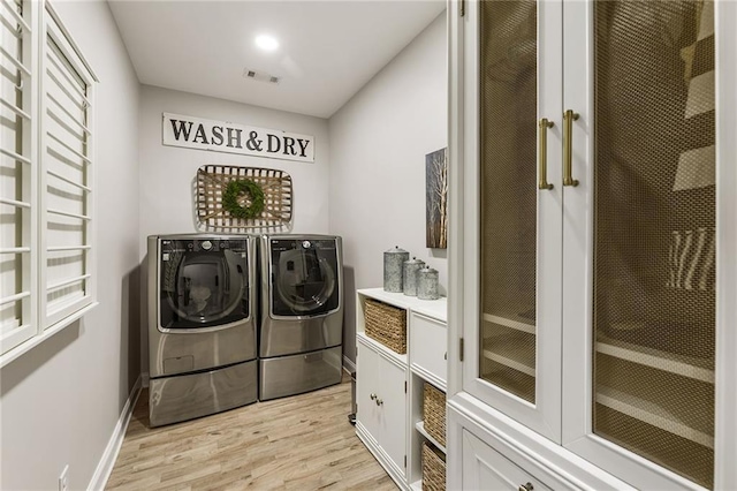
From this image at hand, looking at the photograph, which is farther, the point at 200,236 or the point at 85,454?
the point at 200,236

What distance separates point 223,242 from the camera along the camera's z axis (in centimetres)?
265

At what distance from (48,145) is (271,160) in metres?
2.41

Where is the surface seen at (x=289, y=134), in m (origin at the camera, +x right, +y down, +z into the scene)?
(-0.86, -1.21, 3.69)

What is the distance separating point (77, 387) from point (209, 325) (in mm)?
1067

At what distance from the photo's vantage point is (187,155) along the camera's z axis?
129 inches

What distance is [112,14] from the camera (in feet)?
6.92

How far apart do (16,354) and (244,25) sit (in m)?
2.17

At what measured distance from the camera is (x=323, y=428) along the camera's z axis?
7.99 feet

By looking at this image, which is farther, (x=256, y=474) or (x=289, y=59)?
(x=289, y=59)

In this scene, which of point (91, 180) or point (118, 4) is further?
point (118, 4)

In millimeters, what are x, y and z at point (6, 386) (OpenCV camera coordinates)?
(-1059, 413, 989)

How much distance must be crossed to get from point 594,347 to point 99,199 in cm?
227

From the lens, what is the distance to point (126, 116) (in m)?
2.49

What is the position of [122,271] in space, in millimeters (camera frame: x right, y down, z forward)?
(-1768, 186, 2432)

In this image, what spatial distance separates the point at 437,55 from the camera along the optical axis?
2154mm

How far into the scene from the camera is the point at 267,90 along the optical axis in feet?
10.4

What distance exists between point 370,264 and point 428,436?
1.61 m

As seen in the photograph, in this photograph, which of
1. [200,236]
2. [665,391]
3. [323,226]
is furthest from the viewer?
[323,226]

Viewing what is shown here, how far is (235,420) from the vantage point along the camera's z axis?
101 inches

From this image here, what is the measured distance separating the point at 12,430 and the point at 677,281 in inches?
69.5

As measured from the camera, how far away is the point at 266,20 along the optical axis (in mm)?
2166

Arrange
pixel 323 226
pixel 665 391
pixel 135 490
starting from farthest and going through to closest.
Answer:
1. pixel 323 226
2. pixel 135 490
3. pixel 665 391
